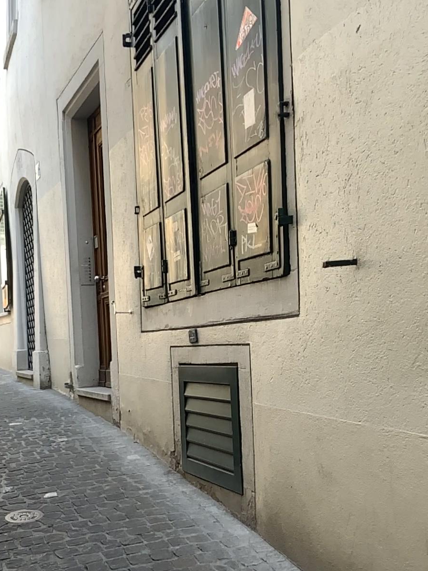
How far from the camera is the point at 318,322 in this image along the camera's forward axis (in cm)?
292

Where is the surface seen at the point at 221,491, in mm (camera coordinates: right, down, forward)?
(38, 1048, 3856)

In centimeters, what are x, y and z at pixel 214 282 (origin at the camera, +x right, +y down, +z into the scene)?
(0, -1, 389)

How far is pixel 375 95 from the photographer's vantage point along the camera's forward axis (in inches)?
99.2

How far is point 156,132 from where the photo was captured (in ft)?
14.8

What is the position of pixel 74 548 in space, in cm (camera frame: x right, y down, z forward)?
(-62, 117, 332)

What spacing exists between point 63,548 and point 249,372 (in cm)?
116

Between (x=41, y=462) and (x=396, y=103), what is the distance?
330 cm

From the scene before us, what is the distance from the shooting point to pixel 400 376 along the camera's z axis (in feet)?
8.03

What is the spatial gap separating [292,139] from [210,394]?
4.90 feet

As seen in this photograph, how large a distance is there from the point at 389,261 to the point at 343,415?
2.03ft

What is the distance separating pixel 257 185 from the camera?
11.2ft

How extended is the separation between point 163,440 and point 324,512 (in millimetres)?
1975

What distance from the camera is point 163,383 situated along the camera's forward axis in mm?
4678

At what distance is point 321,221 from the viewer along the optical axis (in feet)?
9.44

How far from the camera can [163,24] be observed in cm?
434

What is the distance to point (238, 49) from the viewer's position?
3546 millimetres
